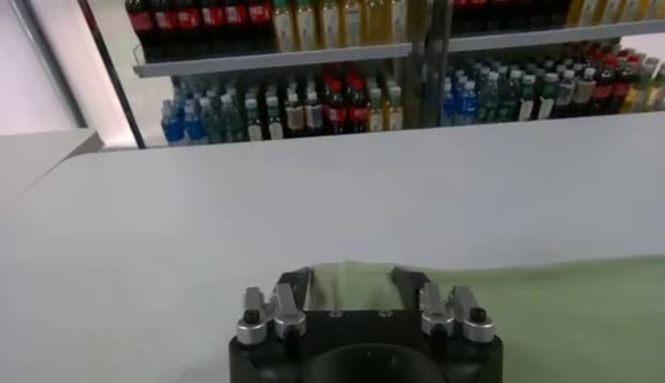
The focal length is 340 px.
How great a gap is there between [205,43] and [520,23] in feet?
3.131

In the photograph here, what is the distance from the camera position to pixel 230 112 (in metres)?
1.115

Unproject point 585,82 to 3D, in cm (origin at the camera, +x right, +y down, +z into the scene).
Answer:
(82.0, -36.7, 110.8)

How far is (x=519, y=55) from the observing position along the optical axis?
3.955ft

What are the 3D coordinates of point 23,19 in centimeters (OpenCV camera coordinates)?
(-128.0, -71.8, 139.1)

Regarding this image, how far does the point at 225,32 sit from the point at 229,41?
2.3 cm

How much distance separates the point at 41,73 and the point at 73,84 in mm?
118

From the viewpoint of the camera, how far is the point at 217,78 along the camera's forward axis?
1.138m

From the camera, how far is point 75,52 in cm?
153.6

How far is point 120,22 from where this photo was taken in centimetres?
121.1

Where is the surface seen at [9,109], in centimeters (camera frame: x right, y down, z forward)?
(-147.6, -38.4, 153.2)

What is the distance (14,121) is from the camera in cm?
153.9

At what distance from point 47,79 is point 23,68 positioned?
87 mm

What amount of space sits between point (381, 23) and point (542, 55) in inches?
24.20

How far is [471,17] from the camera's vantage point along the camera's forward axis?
102.2 centimetres

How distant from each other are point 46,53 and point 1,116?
0.353 metres

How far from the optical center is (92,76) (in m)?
1.601

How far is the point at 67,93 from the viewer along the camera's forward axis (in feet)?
5.164
